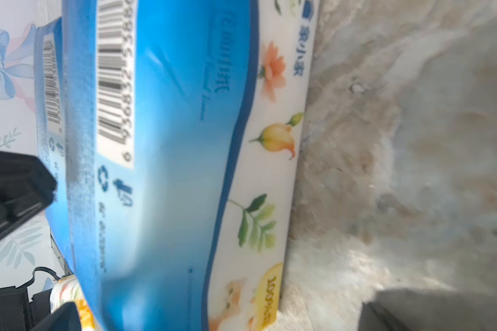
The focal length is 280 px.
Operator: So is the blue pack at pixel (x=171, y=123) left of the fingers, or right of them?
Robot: Left
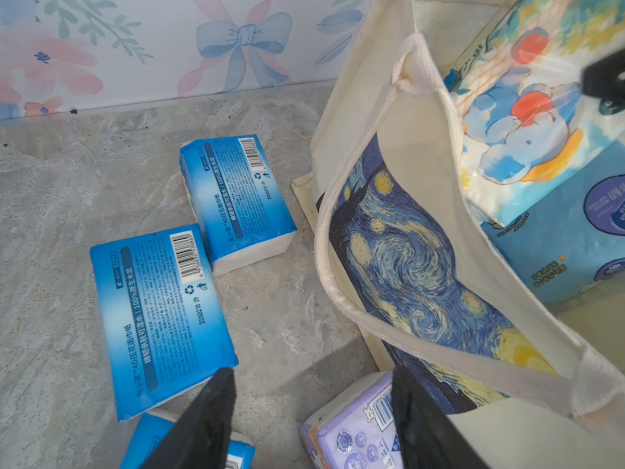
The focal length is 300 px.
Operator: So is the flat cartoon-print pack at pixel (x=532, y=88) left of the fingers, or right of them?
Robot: Right
